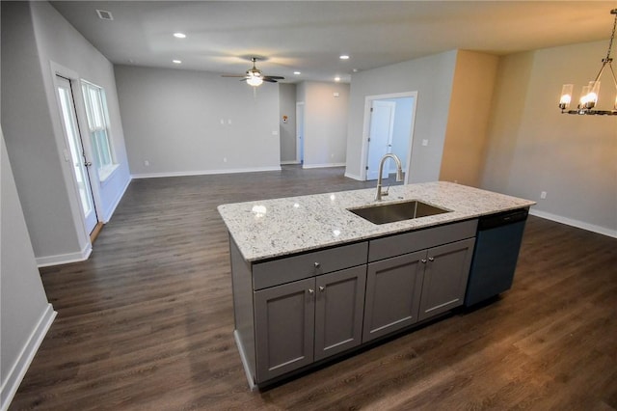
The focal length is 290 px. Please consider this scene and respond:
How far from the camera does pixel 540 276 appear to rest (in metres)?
3.00

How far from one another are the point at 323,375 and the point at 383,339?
1.72ft

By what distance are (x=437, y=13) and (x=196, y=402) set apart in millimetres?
3876

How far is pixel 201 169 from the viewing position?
7930 mm

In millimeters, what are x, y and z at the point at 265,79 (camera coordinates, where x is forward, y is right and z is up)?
(5715, -848, 2486)

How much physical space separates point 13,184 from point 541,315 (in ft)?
13.5

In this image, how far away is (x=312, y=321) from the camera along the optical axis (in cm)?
167

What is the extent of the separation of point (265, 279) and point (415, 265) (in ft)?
3.42

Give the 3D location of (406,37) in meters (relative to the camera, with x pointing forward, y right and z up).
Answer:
(3.85, 1.30, 2.24)

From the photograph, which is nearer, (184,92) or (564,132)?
(564,132)

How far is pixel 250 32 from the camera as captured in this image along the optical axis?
12.3 ft

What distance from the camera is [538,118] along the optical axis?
4652 mm

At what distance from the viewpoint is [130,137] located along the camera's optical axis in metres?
7.08

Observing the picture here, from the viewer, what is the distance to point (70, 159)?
122 inches

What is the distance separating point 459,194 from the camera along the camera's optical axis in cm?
258

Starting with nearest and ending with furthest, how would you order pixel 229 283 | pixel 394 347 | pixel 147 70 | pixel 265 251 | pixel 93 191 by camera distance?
pixel 265 251 < pixel 394 347 < pixel 229 283 < pixel 93 191 < pixel 147 70

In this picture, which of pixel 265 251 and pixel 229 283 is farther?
pixel 229 283

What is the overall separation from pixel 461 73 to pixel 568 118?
1674 mm

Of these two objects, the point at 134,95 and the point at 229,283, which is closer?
the point at 229,283

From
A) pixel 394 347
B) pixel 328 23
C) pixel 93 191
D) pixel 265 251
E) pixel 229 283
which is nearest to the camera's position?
pixel 265 251

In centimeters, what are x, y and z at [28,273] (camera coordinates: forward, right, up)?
(203, -196, -48)

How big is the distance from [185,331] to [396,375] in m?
1.53

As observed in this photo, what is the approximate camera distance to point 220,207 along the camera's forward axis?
7.00 feet
